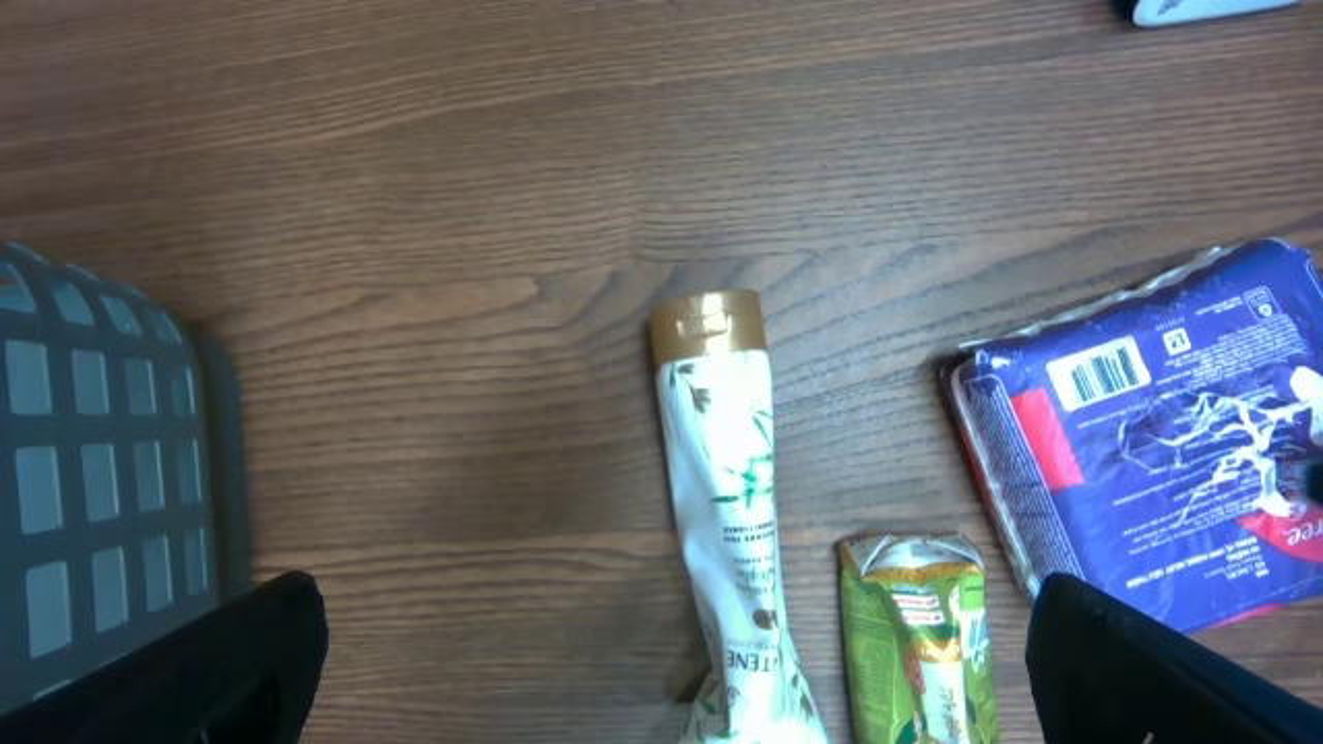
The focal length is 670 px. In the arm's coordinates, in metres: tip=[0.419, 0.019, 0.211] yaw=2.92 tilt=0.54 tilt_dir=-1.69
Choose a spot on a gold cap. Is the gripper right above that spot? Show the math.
Gold cap: pixel (705, 323)
Spot straight below the gripper: (688, 496)
Offset right in the image ≈ 0.007 m
Offset up in the image ≈ 0.068 m
Image right, in the arm's axes = (cos(yaw), sin(yaw)) = (cos(2.92), sin(2.92)) = (-0.976, 0.220)
Image up, in the arm's axes = (-sin(yaw), cos(yaw)) = (-0.220, -0.976)
Move = offset right × image right + offset up × image up = 0.007 × (-0.976, 0.220) + 0.068 × (-0.220, -0.976) = (-0.022, -0.065) m
Target = tip + move = (0.419, 0.019) + (-0.022, -0.065) = (0.397, -0.046) m
Length of the move = √((-0.022)² + (-0.065)²) = 0.069 m
Lined up (within 0.02 m)? 0.069 ≥ 0.02, so no
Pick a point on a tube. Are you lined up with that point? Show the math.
Tube: pixel (755, 705)
Spot straight below the gripper: (688, 496)
Offset right in the image ≈ 0.025 m
Offset up in the image ≈ -0.076 m
Image right, in the arm's axes = (cos(yaw), sin(yaw)) = (cos(2.92), sin(2.92)) = (-0.976, 0.220)
Image up, in the arm's axes = (-sin(yaw), cos(yaw)) = (-0.220, -0.976)
Move = offset right × image right + offset up × image up = 0.025 × (-0.976, 0.220) + (-0.076) × (-0.220, -0.976) = (-0.008, 0.080) m
Target = tip + move = (0.419, 0.019) + (-0.008, 0.080) = (0.411, 0.099) m
Length of the move = √((-0.008)² + 0.080²) = 0.080 m
Lined up (within 0.02 m)? 0.080 ≥ 0.02, so no
